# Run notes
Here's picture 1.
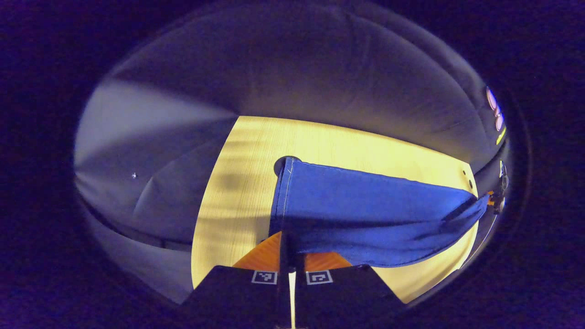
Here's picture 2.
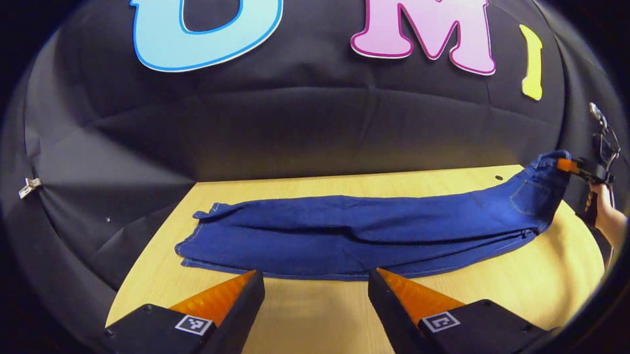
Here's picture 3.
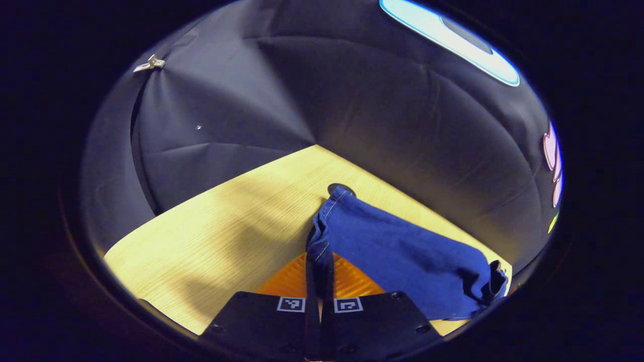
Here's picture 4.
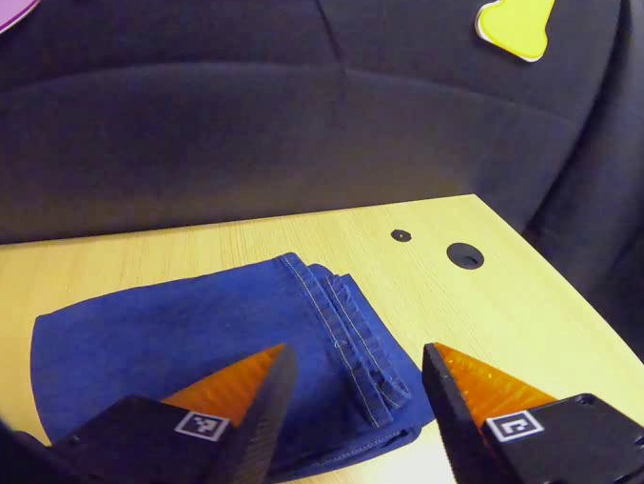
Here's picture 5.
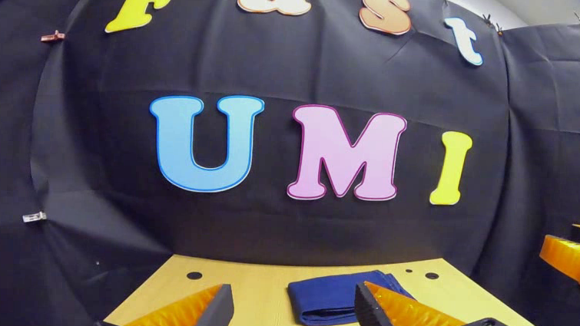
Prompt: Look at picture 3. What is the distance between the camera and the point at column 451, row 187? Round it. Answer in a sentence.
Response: I'd say 26 centimetres.

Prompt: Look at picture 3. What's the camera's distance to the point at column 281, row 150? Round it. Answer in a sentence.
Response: I'd estimate 39 centimetres.

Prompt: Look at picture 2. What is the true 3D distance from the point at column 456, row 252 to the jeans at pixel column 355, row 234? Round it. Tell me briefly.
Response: Roughly 20 centimetres.

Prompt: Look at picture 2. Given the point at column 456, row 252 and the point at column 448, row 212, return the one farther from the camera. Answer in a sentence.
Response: That's the point at column 448, row 212.

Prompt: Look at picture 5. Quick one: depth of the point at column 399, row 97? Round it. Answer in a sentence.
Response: I'd estimate 76 centimetres.

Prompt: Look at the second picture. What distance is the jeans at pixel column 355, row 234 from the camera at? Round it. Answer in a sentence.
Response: That's 34 centimetres.

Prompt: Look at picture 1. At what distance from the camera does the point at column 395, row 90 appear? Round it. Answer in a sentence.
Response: That's 16 centimetres.

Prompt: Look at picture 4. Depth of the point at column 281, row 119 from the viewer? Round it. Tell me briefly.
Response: Around 28 centimetres.

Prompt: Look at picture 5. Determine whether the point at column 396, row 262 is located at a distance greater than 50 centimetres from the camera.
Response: Yes

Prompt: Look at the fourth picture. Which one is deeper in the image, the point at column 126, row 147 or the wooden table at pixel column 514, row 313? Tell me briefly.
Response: the wooden table at pixel column 514, row 313

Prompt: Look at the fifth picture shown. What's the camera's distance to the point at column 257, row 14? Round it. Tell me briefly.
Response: About 71 centimetres.

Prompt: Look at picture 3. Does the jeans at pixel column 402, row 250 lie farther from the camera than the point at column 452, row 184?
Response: No

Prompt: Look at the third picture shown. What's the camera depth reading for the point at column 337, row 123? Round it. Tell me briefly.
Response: About 31 centimetres.

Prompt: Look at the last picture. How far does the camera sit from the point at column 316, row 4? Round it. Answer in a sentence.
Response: Its depth is about 71 centimetres.

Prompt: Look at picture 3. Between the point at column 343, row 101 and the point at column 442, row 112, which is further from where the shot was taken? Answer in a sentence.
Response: The point at column 343, row 101 is further away.

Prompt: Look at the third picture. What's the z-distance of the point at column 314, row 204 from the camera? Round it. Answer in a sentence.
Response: I'd estimate 26 centimetres.

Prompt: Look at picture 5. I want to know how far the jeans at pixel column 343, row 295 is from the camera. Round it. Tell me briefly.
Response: 61 centimetres.

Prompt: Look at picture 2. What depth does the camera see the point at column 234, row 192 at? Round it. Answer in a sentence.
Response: The point at column 234, row 192 sits about 54 centimetres away.

